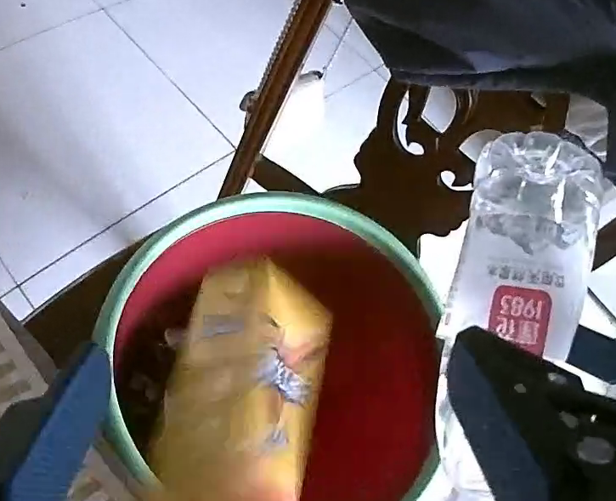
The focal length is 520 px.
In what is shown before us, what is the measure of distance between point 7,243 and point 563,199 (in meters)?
1.006

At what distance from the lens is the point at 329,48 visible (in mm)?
1492

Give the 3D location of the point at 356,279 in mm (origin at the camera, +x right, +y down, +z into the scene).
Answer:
(38, 22, 405)

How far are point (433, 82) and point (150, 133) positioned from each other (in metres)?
0.872

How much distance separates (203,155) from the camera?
46.24 inches

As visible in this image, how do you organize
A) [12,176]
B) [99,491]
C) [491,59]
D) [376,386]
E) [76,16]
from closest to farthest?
1. [99,491]
2. [491,59]
3. [376,386]
4. [12,176]
5. [76,16]

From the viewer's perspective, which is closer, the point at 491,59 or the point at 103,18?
the point at 491,59

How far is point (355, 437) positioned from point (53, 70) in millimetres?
1137

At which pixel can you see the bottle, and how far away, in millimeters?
[528, 263], 182 millimeters

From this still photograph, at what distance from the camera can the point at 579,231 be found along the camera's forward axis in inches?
7.14

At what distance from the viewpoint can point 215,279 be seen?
1.237 feet

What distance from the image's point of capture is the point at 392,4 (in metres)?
0.384

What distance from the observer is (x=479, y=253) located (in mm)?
190

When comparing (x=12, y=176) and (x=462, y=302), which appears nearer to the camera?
(x=462, y=302)

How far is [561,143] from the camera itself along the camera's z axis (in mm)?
190

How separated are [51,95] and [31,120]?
0.086 meters

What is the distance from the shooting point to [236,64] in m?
1.346

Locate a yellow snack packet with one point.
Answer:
(247, 399)

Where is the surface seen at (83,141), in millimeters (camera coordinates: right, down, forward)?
(-499, -237, 1072)
